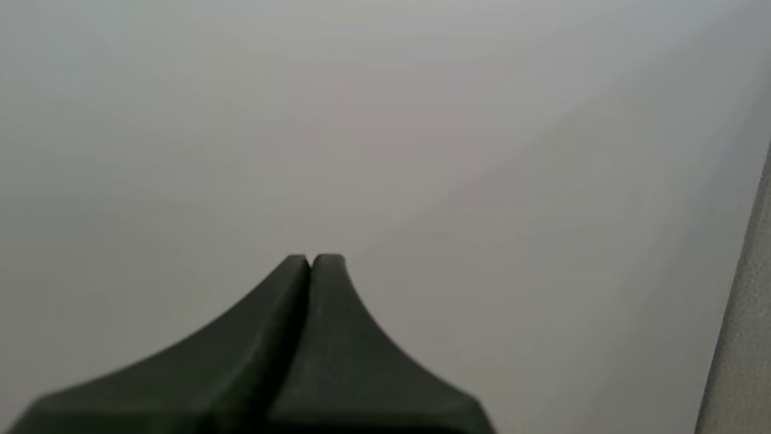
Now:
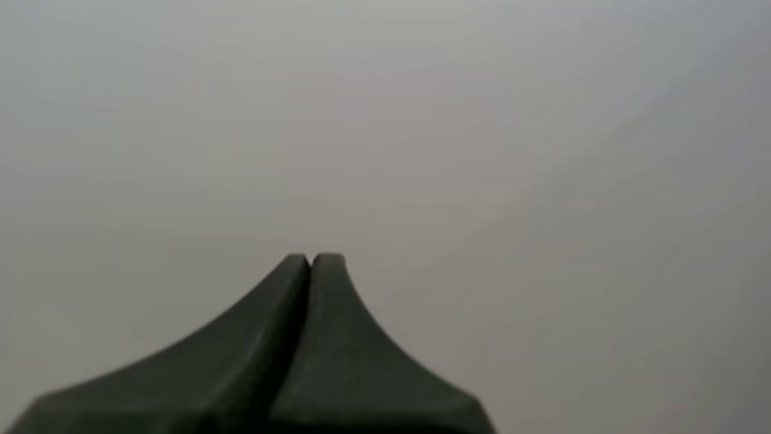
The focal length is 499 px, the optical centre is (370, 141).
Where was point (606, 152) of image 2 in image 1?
[468, 203]
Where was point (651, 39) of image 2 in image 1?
[527, 84]
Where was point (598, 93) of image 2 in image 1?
[467, 138]
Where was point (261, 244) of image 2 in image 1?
[27, 302]
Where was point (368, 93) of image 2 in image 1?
[193, 113]
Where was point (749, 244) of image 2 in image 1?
[593, 302]
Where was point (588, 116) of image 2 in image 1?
[454, 163]
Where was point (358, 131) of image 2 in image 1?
[176, 161]
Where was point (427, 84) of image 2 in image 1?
[271, 109]
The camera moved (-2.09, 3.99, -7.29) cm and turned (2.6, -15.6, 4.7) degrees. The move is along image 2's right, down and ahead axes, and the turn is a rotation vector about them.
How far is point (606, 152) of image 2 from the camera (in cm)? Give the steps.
Same point in image 1: (468, 203)
Lens distortion: small
With the camera's turn undone = (468, 203) rotated by (-2.6, 15.6, -4.7) degrees = (629, 219)
Disparity in y = 219 - 152 = 67 px
Pixels from centre = 219 - 141 = 78 px
Depth = (focal length * move down - pixels from centre * move ahead) / disparity = (499 * 3.99 - 78 * (-7.29)) / 67 = (1991.01 - (-568.62)) / 67 = 2559.63 / 67 = 38.2 cm
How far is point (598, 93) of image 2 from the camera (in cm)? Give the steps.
Same point in image 1: (467, 138)
Lens distortion: small
With the camera's turn undone = (467, 138) rotated by (-2.6, 15.6, -4.7) degrees = (620, 147)
Disparity in y = 147 - 93 = 54 px
Pixels from centre = 147 - 141 = 6 px
Depth = (focal length * move down - pixels from centre * move ahead) / disparity = (499 * 3.99 - 6 * (-7.29)) / 54 = (1991.01 - (-43.74)) / 54 = 2034.75 / 54 = 37.7 cm
